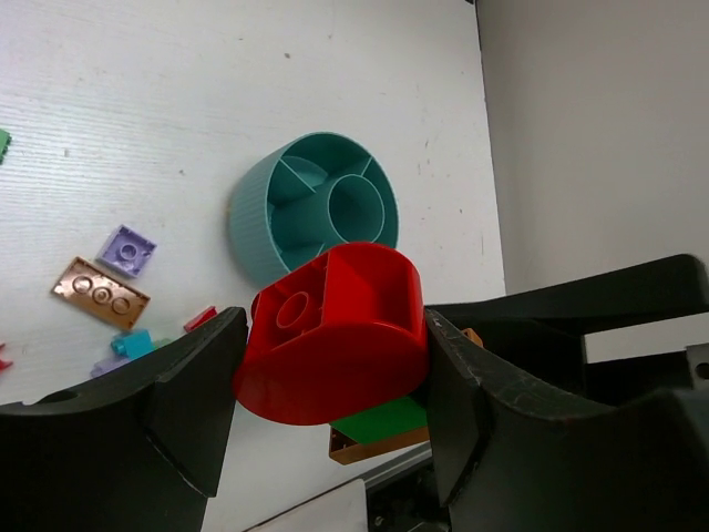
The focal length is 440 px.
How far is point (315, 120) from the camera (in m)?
0.497
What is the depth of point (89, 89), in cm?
35.3
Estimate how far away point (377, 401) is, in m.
0.131
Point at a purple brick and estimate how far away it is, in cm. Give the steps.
Pixel: (126, 252)
Edges: (108, 241), (145, 264)
Size in pixels = sqrt((145 - 108)^2 + (264 - 241)^2) = 44 px
Actual size ≈ 3.4 cm
Depth = focal length * actual size / size in pixels = 440 * 3.4 / 44 = 34.0 cm
